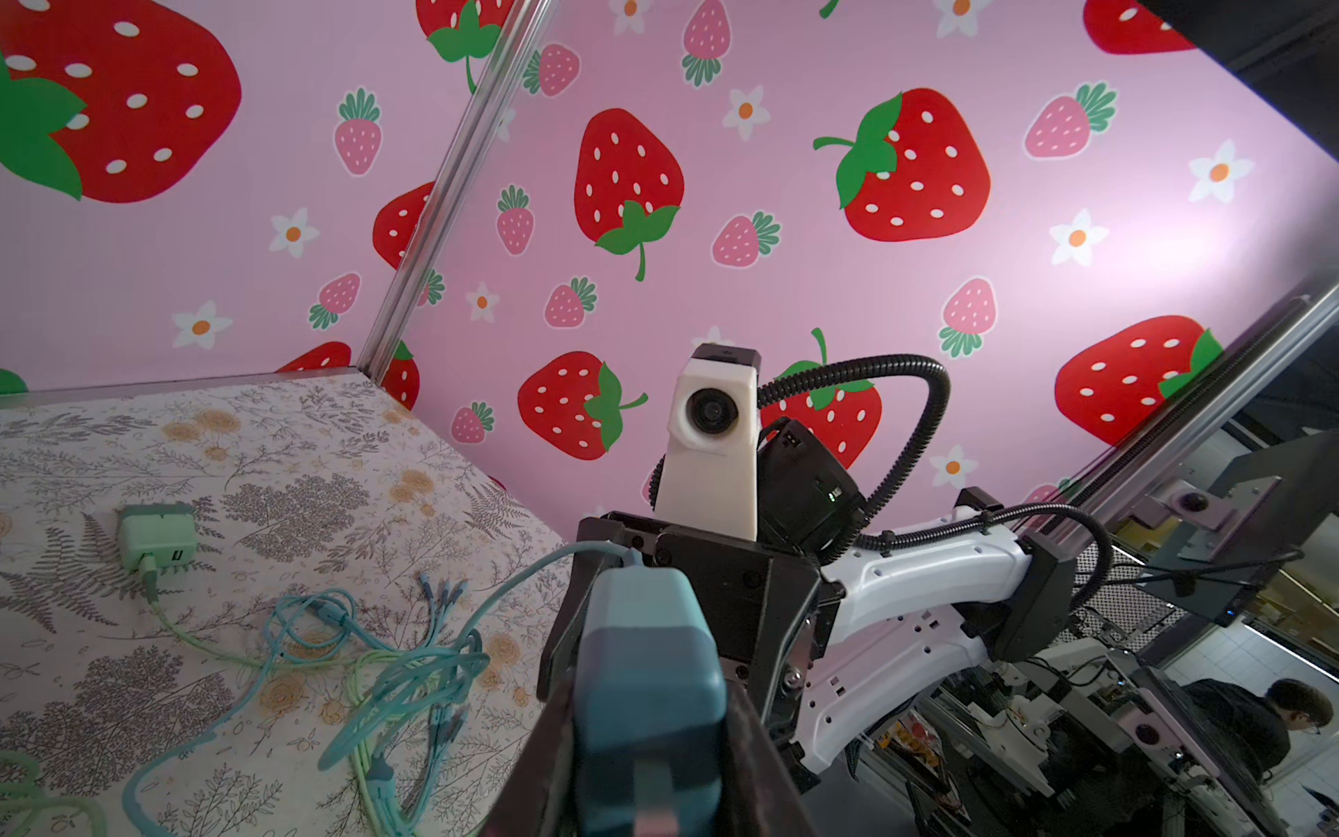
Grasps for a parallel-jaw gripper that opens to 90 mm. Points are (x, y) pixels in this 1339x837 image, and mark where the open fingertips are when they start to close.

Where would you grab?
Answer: [[368, 673], [414, 735]]

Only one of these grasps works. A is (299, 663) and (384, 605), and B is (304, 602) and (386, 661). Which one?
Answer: B

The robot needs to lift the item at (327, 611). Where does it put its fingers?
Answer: [[327, 593], [375, 670]]

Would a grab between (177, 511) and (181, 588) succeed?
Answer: Yes

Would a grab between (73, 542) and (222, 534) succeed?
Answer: Yes

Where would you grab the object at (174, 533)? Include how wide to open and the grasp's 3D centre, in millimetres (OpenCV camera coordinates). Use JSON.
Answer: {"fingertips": [[102, 571], [209, 559]], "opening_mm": 62, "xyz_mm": [-401, 95, 382]}

